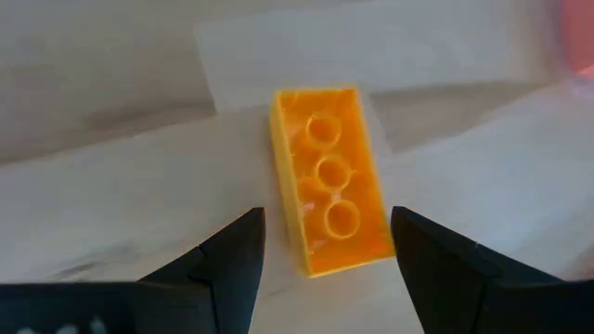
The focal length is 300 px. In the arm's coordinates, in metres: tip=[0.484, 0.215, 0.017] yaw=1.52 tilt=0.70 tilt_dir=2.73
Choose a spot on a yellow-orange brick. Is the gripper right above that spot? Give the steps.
Yellow-orange brick: pixel (329, 189)
Spot straight below the gripper: (331, 218)
Offset right in the picture ≈ -0.002 m
Offset up in the picture ≈ 0.009 m
Picture right, in the arm's axes = (cos(yaw), sin(yaw)) = (cos(1.52), sin(1.52)) = (0.051, 0.999)
Picture up, in the arm's axes = (-sin(yaw), cos(yaw)) = (-0.999, 0.051)
Move = offset right · picture right + offset up · picture up = -0.002 · (0.051, 0.999) + 0.009 · (-0.999, 0.051) = (-0.009, -0.002) m
Goal = tip + move = (0.484, 0.215) + (-0.009, -0.002) = (0.475, 0.213) m
Length of the move = √((-0.009)² + (-0.002)²) = 0.009 m
Lined up (within 0.02 m)? 0.009 < 0.02, so yes
